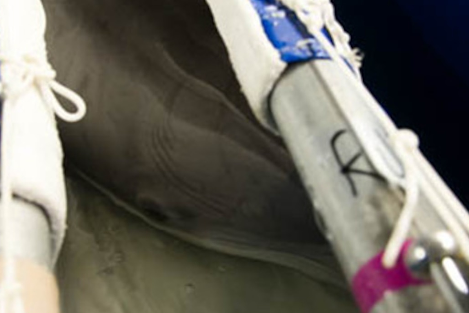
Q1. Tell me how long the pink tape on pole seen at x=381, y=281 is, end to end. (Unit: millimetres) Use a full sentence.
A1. The longest side of the pink tape on pole seen at x=381, y=281 is approximately 41 mm.

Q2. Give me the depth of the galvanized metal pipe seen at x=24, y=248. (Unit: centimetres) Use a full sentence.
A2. The distance from the camera to the galvanized metal pipe seen at x=24, y=248 is 51.2 cm.

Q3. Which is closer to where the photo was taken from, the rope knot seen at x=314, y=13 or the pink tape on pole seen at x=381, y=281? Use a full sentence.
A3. Of the pink tape on pole seen at x=381, y=281 and the rope knot seen at x=314, y=13, the one nearer the lens is the pink tape on pole.

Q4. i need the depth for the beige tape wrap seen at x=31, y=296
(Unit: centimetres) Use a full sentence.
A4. From where the picture was taken, the beige tape wrap seen at x=31, y=296 is about 48.8 cm away.

